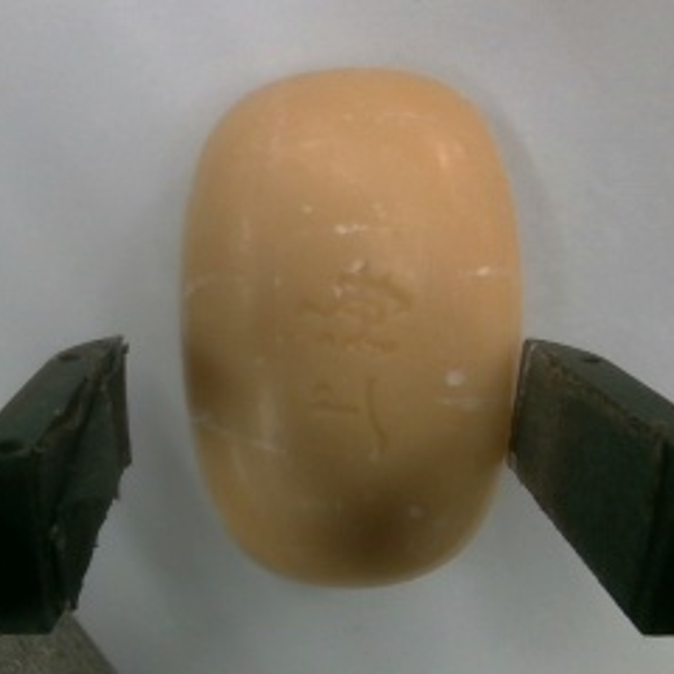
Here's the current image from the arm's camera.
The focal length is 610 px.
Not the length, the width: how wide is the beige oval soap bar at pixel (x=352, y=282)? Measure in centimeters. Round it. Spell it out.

five centimetres

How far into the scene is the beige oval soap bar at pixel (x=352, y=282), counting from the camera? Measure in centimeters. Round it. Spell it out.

ten centimetres

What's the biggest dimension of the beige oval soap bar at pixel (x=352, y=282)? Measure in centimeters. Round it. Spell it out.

nine centimetres

